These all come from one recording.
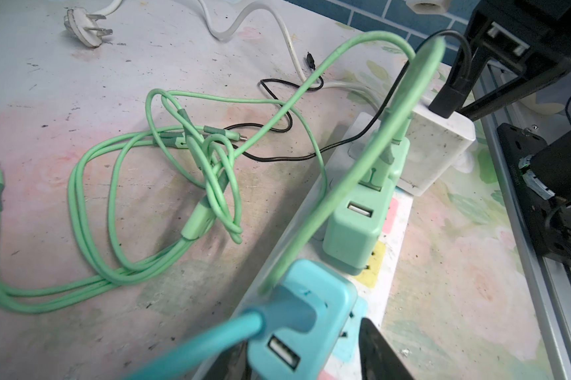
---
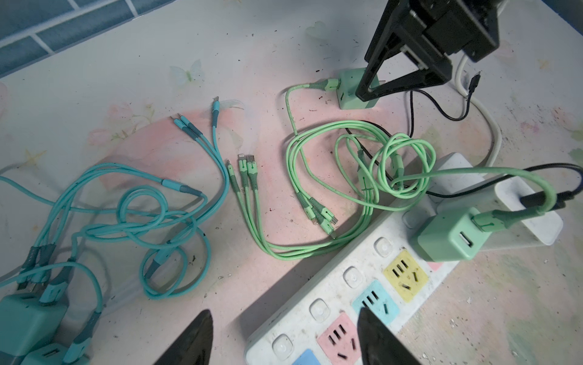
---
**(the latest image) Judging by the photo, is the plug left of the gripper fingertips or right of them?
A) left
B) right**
B

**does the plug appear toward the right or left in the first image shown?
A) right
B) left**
B

